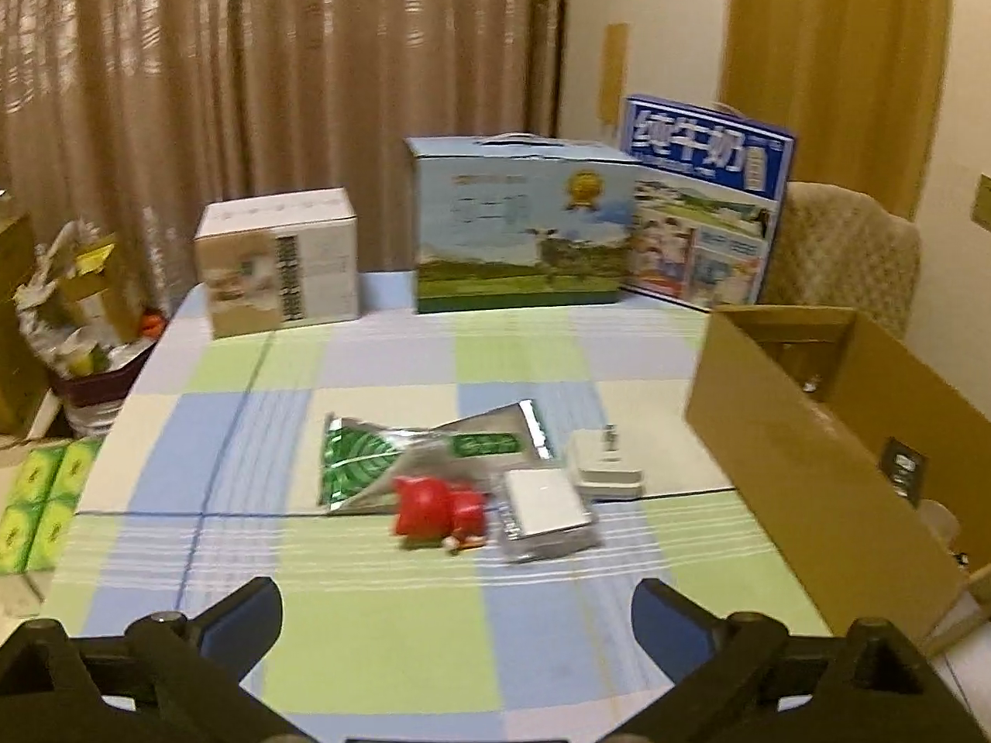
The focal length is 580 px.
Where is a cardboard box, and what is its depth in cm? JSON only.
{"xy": [798, 402], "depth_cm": 38.1}
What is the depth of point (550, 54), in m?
1.232
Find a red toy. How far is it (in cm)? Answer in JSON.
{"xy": [445, 514], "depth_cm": 41.7}
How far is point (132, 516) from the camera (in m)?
0.428
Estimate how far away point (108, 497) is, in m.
0.441
